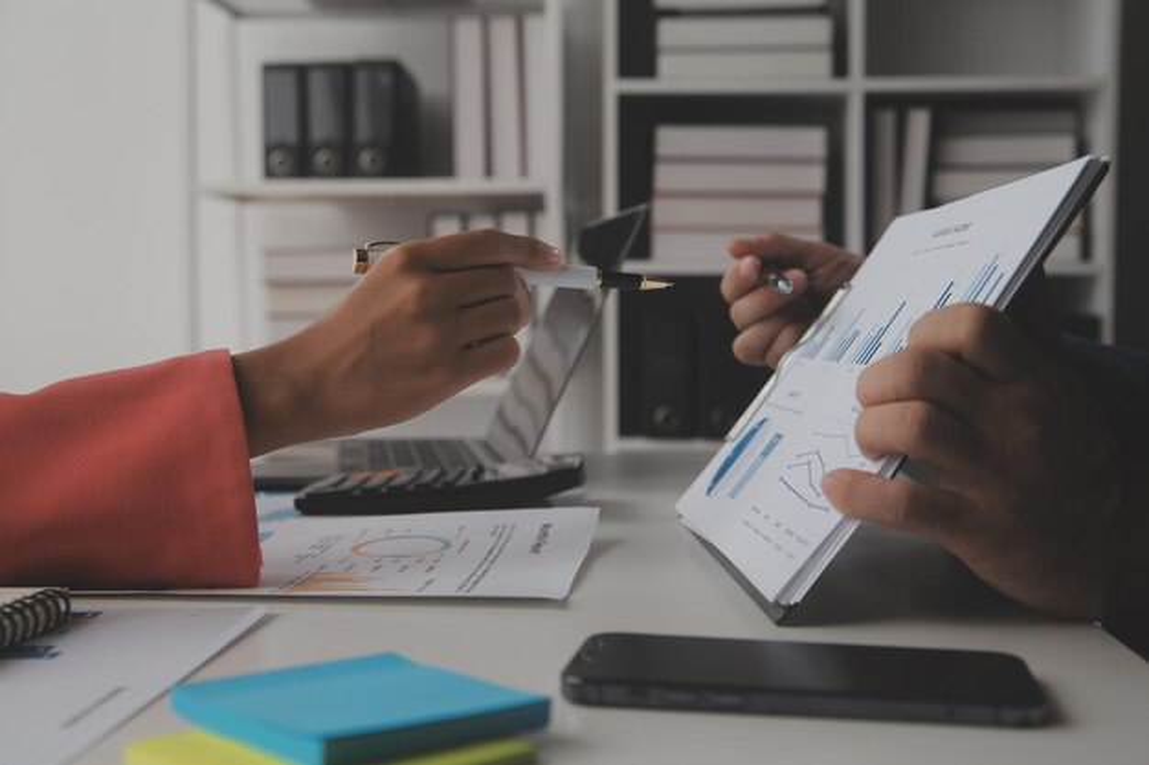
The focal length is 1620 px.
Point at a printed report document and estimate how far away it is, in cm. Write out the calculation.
Pixel: (832, 358)
Edges: (718, 556), (1089, 156)
Apparent size = sqrt((1089 - 718)**2 + (556 - 156)**2) = 546 px
True size ~ 20.9 cm
Distance from the camera = focal length * true size / apparent size = 1620 * 20.9 / 546 = 62.0 cm
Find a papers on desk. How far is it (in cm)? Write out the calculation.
Pixel: (419, 554)
Edges: (173, 591), (588, 547)
Apparent size = sqrt((588 - 173)**2 + (591 - 547)**2) = 417 px
True size ~ 17.0 cm
Distance from the camera = focal length * true size / apparent size = 1620 * 17.0 / 417 = 66.0 cm
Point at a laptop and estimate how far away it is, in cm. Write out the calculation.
Pixel: (522, 384)
Edges: (257, 487), (647, 211)
Apparent size = sqrt((647 - 257)**2 + (487 - 211)**2) = 478 px
True size ~ 28.7 cm
Distance from the camera = focal length * true size / apparent size = 1620 * 28.7 / 478 = 97.3 cm
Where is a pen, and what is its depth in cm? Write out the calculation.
Pixel: (538, 276)
Edges: (355, 254), (670, 283)
Apparent size = sqrt((670 - 355)**2 + (283 - 254)**2) = 316 px
True size ~ 13.7 cm
Distance from the camera = focal length * true size / apparent size = 1620 * 13.7 / 316 = 70.2 cm
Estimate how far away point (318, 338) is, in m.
0.65
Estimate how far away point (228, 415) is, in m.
0.61
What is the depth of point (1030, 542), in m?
0.55
